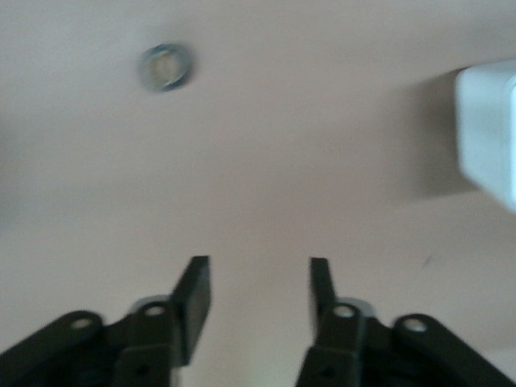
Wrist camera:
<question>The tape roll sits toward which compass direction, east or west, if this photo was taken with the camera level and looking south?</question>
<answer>east</answer>
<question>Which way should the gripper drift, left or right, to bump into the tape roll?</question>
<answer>left</answer>
